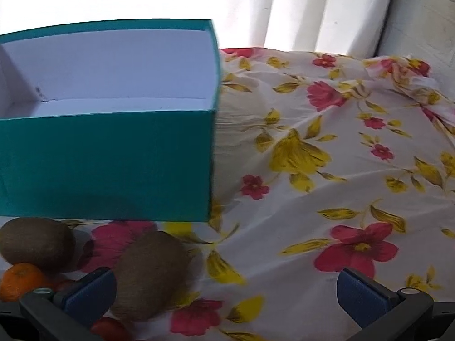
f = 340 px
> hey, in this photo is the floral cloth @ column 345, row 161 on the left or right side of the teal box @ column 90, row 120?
right
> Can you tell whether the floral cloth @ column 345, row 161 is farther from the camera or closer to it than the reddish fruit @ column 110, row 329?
farther
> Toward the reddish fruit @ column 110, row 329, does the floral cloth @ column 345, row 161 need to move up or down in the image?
down
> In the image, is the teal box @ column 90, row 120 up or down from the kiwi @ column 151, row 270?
up
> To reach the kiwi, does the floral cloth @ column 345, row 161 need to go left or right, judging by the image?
left
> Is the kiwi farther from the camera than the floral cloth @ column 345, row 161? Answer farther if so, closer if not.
closer
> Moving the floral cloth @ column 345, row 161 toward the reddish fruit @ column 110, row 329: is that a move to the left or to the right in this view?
left
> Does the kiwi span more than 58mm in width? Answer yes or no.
no
